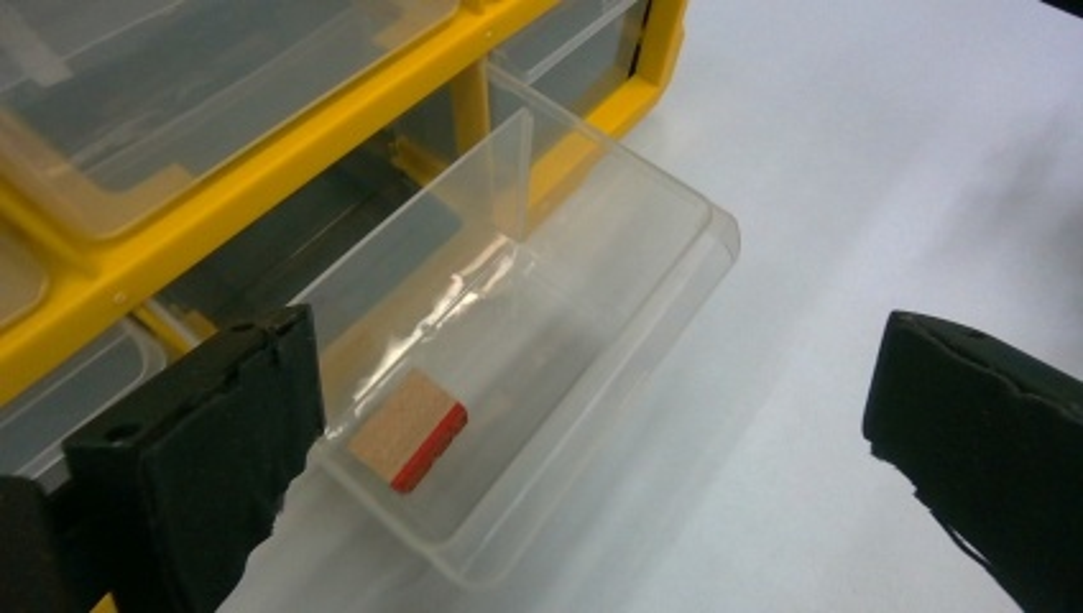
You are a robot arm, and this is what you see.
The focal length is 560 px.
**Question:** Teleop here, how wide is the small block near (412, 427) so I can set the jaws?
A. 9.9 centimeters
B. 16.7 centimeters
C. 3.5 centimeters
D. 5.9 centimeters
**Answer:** C

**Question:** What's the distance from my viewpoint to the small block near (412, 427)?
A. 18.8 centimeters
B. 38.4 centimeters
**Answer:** A

